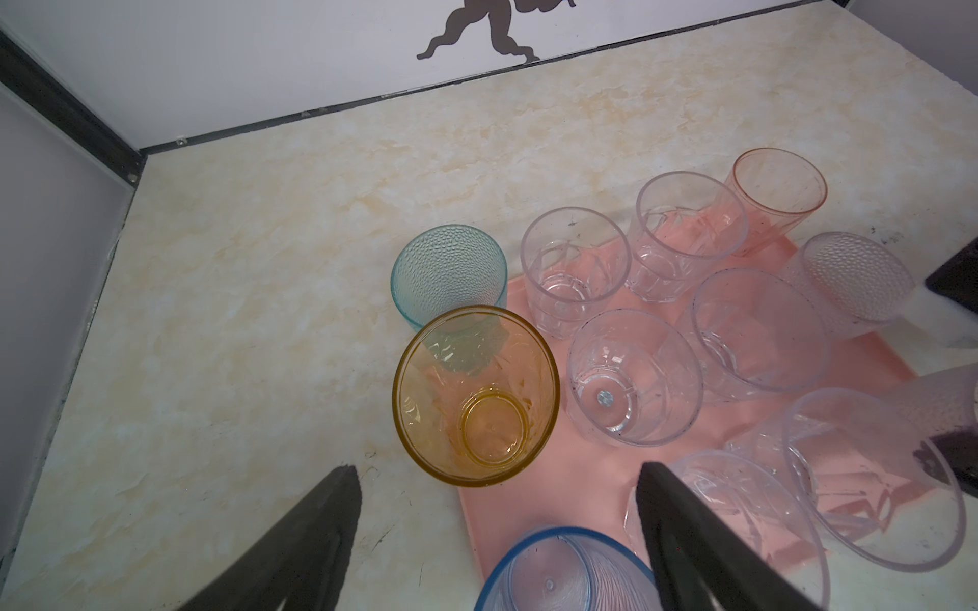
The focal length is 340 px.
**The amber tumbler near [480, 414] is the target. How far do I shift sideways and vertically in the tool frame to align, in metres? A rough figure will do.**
Left: 0.01 m and down: 0.13 m

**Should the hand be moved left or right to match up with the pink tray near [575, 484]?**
Right

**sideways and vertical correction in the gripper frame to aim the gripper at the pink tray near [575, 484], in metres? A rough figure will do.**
Right: 0.07 m and down: 0.16 m

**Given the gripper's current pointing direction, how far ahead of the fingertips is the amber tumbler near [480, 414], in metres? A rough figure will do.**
0.16 m

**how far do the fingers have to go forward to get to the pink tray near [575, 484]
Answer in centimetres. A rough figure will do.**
11 cm

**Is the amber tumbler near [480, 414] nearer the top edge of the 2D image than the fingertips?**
Yes

